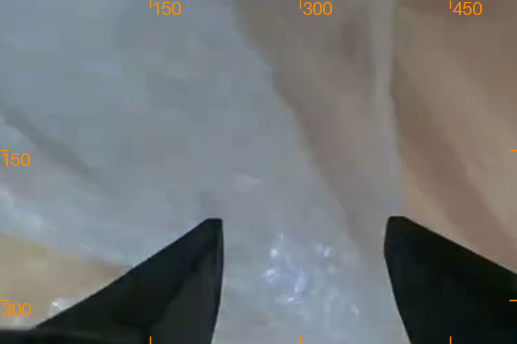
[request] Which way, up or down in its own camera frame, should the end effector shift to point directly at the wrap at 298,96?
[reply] up
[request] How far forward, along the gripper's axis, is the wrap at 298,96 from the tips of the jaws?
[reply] about 9.0 cm
